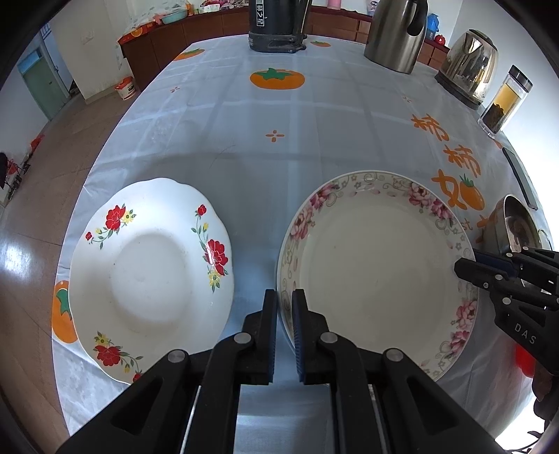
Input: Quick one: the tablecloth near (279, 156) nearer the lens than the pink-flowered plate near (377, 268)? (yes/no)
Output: No
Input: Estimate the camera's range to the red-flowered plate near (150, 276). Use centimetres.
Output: 16.3 cm
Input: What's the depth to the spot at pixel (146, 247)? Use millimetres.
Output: 171 mm
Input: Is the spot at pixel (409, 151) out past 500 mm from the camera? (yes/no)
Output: No
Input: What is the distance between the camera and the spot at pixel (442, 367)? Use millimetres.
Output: 103 mm
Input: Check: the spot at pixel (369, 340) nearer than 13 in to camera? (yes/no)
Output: Yes
